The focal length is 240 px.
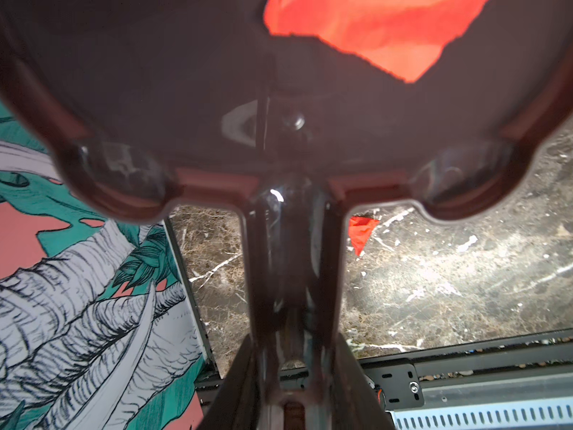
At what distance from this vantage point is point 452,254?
0.349 metres

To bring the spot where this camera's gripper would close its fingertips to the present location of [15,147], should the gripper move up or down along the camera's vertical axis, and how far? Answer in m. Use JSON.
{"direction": "up", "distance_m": 0.134}

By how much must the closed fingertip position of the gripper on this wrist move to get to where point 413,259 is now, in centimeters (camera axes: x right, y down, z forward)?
(19.2, 1.5, 26.9)

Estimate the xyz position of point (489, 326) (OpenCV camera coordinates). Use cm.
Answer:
(30.0, 15.3, 34.8)

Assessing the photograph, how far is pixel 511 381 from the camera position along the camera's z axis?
13.70 inches

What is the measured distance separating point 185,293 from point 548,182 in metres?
0.652

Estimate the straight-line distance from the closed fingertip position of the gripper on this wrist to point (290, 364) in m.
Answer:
0.020

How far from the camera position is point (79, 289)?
36.1 cm

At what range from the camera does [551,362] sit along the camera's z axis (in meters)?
0.338

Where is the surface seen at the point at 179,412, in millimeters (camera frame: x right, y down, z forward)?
(-196, 339, 460)

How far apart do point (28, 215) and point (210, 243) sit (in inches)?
9.47

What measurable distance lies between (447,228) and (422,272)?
0.235ft

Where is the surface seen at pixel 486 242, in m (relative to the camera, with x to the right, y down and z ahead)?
(0.286, 0.036, 0.336)

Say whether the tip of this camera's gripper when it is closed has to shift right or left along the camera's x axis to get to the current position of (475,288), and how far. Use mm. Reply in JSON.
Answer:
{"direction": "right", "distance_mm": 276}

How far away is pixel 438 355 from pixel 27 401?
53.7cm

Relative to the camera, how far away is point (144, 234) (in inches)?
19.10

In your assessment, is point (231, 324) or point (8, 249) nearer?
point (8, 249)

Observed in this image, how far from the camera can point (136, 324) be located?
0.425m

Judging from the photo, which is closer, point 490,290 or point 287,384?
point 287,384

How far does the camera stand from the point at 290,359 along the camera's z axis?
0.077m

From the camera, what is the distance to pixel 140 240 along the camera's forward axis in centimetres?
47.3

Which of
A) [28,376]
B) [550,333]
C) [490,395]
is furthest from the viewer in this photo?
[490,395]

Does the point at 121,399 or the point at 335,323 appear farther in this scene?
the point at 121,399

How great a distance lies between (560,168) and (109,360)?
0.678 metres

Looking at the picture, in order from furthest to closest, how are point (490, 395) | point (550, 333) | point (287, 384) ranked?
point (490, 395) → point (550, 333) → point (287, 384)

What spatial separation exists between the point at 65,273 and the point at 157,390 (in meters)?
0.238

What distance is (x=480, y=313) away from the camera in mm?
350
